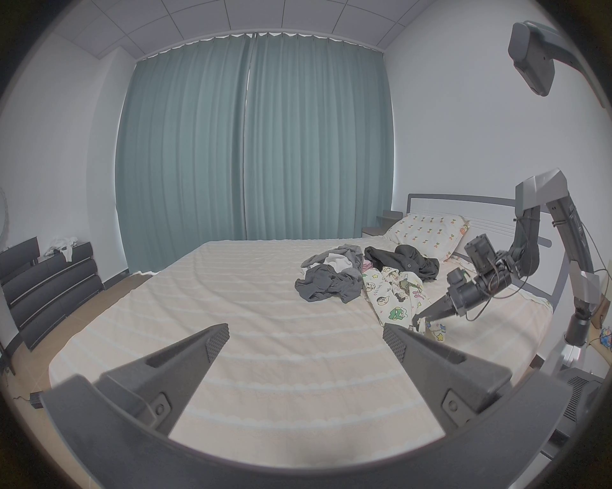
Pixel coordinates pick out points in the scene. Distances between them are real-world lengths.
Distance from point [225, 368] to point [226, 283]?
43 cm

Distance from point [166, 248] to point [373, 124]?
272 cm

Distance from point [229, 318] to point [316, 234]?
137 cm

please estimate depth for point [226, 283]
67 cm

How big is the depth gap between point [330, 150] and point [225, 368]?
126 cm

